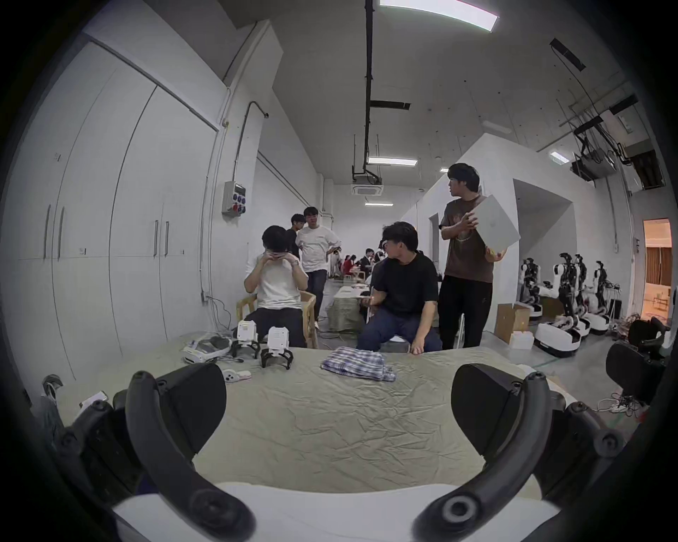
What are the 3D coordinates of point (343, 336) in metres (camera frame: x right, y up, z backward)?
(0.054, -0.857, -2.583)

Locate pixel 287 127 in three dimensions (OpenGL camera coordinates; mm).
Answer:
(-1582, 4405, -4995)

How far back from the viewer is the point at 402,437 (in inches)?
17.27

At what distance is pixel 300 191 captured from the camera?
699.7cm

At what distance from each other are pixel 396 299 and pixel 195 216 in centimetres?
188.1

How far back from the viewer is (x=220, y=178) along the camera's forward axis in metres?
1.805

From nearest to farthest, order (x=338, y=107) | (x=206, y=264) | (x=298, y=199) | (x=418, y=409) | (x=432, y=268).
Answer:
(x=418, y=409) → (x=432, y=268) → (x=206, y=264) → (x=338, y=107) → (x=298, y=199)

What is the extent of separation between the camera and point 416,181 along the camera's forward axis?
8.611 metres

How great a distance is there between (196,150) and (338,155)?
7.259m

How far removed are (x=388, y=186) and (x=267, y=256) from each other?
29.633ft

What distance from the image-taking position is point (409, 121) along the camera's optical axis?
487.4 centimetres

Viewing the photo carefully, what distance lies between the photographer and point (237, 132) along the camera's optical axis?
190.7cm

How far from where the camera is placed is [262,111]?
2.348 m

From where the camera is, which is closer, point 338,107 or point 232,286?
point 232,286

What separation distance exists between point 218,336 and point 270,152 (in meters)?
4.796

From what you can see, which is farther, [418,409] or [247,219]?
[247,219]

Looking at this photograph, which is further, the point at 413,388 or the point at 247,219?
the point at 247,219

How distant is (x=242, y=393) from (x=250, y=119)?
3.110 meters

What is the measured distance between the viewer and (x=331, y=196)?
933.3 centimetres

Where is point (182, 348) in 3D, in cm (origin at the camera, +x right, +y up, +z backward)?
(-90.0, -44.4, -87.0)

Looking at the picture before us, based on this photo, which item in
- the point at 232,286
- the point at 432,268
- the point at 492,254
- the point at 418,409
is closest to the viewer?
the point at 418,409

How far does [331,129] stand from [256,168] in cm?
353.5

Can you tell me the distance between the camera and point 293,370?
848 millimetres
